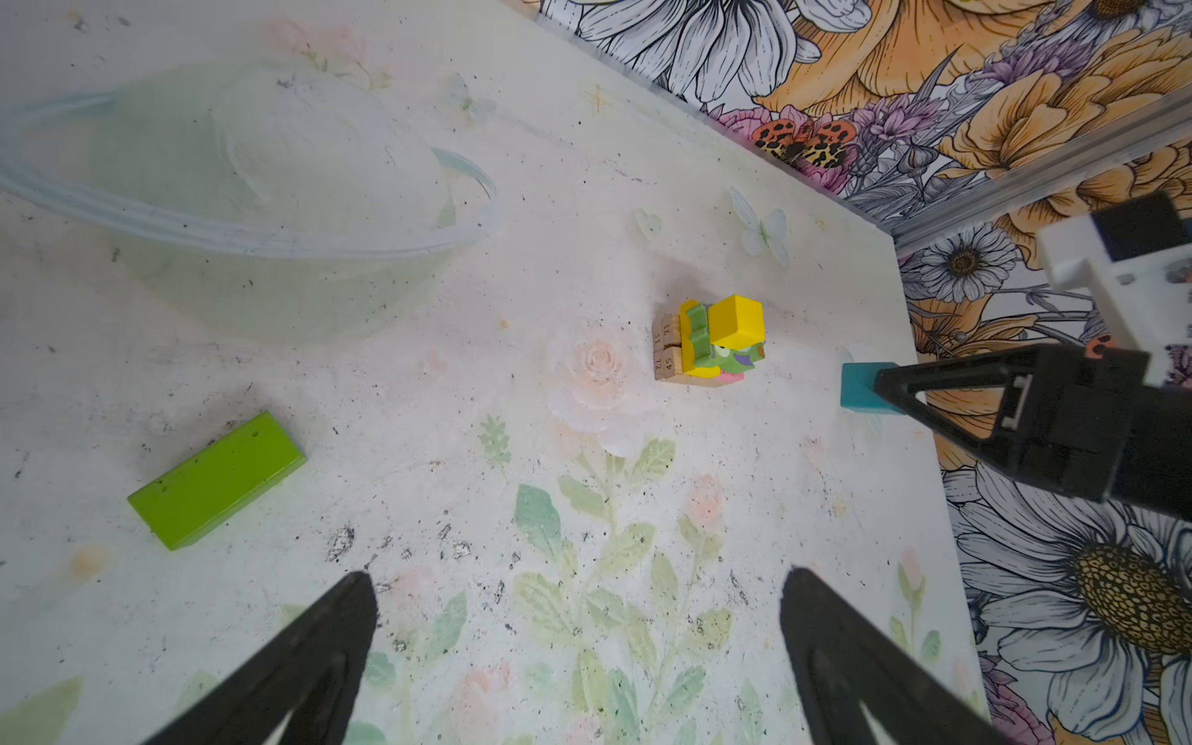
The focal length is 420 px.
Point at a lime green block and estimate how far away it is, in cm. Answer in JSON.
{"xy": [215, 480], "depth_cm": 20.0}
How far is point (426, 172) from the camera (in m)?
0.33
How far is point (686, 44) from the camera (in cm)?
47.9
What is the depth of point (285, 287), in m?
0.26
